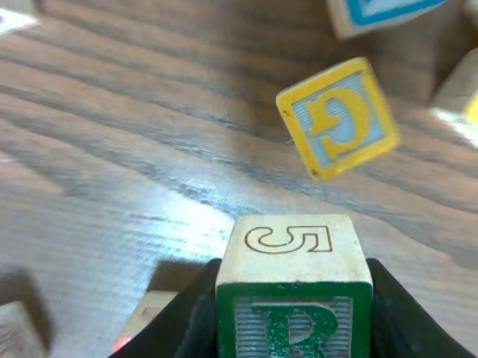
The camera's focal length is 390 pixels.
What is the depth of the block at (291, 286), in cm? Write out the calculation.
Real size ~ 3.0 cm
Endpoints: (217, 286), (372, 286)
Size in pixels = 372 - 217 = 155 px
Depth = focal length * real size / size in pixels = 390 * 3.0 / 155 = 7.5 cm
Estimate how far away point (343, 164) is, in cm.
12.1
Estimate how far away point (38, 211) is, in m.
0.15
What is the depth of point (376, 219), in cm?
15.7
